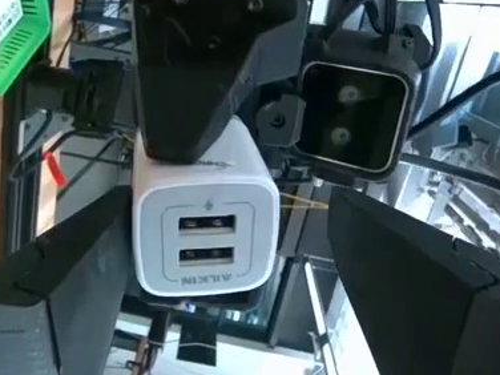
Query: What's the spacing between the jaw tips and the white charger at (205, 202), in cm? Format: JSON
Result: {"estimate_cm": 2.1}
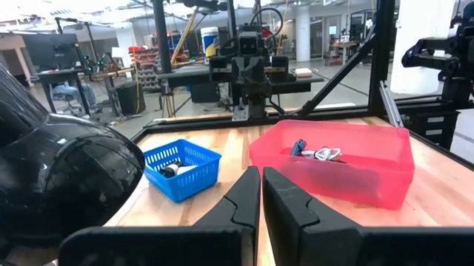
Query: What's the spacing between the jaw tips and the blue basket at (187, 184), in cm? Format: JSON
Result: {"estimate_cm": 36.8}
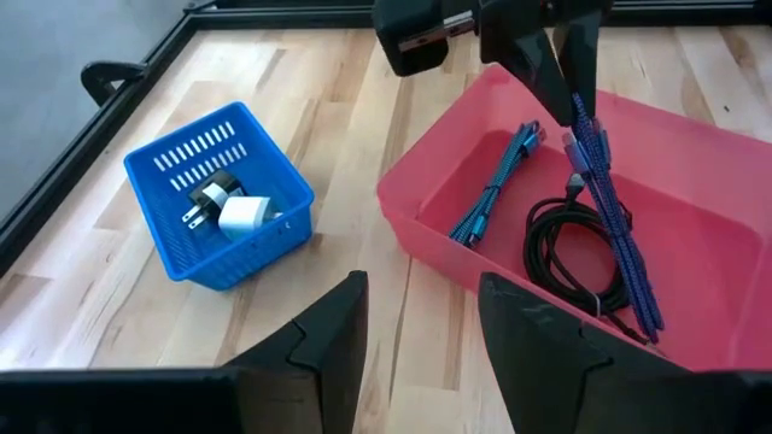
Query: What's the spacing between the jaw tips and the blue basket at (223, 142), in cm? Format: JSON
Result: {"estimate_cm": 32.6}
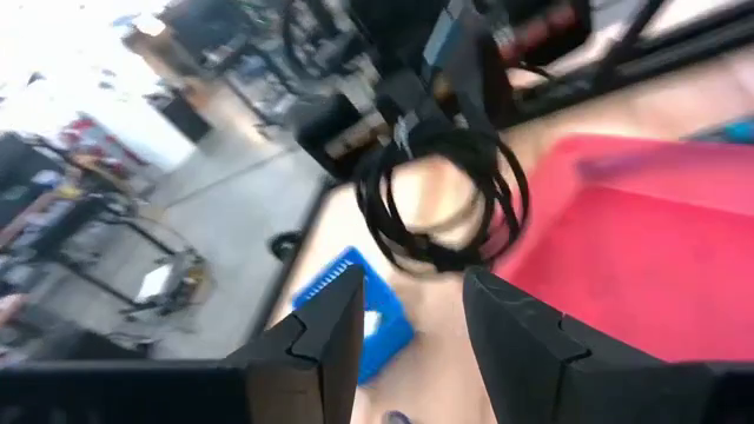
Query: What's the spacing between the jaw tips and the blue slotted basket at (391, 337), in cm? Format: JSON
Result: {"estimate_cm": 31.1}
